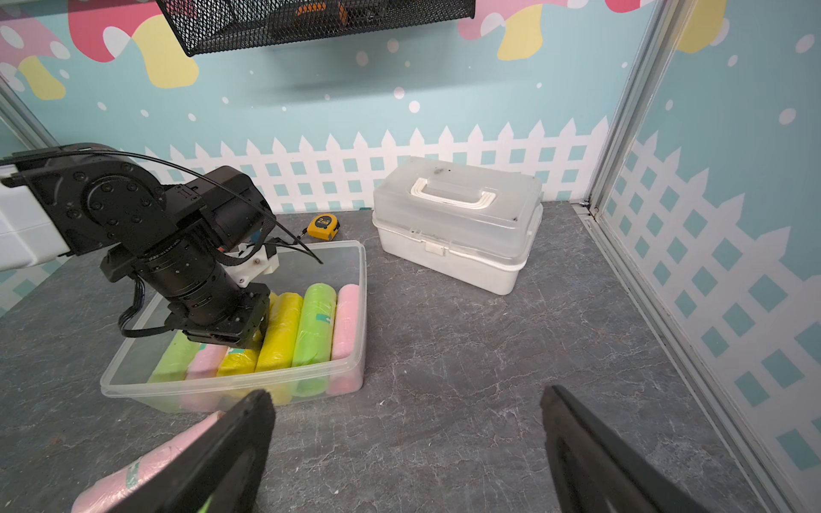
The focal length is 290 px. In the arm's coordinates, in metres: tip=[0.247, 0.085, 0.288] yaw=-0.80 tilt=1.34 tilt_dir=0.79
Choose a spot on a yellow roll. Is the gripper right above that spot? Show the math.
Yellow roll: at (286, 308)
Where the gripper would land: below the image
Offset right in the image ≈ -0.193 m
Offset up in the image ≈ 0.229 m
Image right, in the arm's axes = (cos(yaw), sin(yaw)) = (cos(-0.80), sin(-0.80)) = (0.697, -0.717)
Image up, in the arm's axes = (-sin(yaw), cos(yaw)) = (0.717, 0.697)
Move = offset right * image right + offset up * image up = -0.193 * (0.697, -0.717) + 0.229 * (0.717, 0.697) = (0.030, 0.298) m
New position = tip + move = (0.247, 0.085) + (0.030, 0.298) = (0.277, 0.383) m
Length of the move = sqrt(0.030^2 + 0.298^2) = 0.300 m
Lined up (within 0.02 m)? 0.300 >= 0.02, so no
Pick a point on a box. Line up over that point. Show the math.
Box: at (212, 394)
Where the gripper would land: below the image
Offset right in the image ≈ -0.241 m
Offset up in the image ≈ 0.111 m
Image right, in the arm's axes = (cos(yaw), sin(yaw)) = (cos(-0.80), sin(-0.80)) = (0.697, -0.717)
Image up, in the arm's axes = (-sin(yaw), cos(yaw)) = (0.717, 0.697)
Move = offset right * image right + offset up * image up = -0.241 * (0.697, -0.717) + 0.111 * (0.717, 0.697) = (-0.088, 0.250) m
New position = tip + move = (0.247, 0.085) + (-0.088, 0.250) = (0.159, 0.335) m
Length of the move = sqrt((-0.088)^2 + 0.250^2) = 0.265 m
Already lined up (within 0.02 m)? 0.265 >= 0.02, so no
